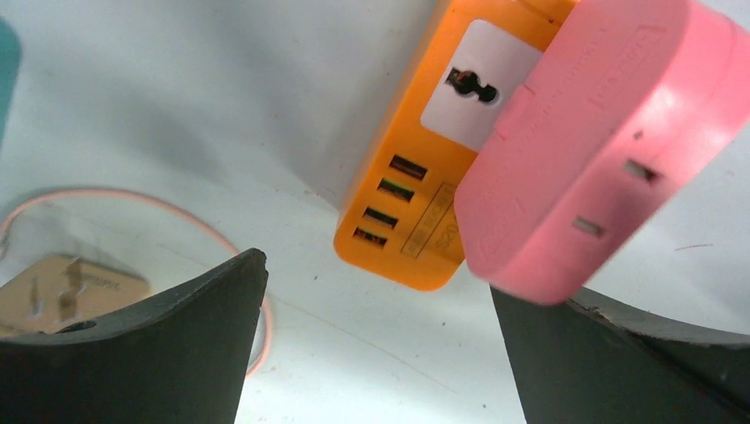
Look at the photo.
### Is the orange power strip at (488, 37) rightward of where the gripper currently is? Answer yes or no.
yes

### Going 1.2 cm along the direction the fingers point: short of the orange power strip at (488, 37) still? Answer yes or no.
yes

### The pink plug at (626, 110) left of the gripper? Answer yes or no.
no

